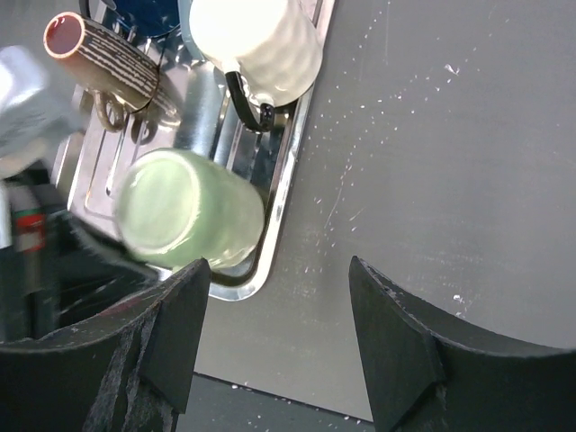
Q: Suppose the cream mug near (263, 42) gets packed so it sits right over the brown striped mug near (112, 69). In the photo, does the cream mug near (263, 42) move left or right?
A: left
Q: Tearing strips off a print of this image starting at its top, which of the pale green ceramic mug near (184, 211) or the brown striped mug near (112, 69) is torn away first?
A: the brown striped mug
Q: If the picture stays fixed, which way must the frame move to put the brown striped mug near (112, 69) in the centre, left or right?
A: left
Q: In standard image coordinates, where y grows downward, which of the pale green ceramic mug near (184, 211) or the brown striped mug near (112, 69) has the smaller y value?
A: the brown striped mug
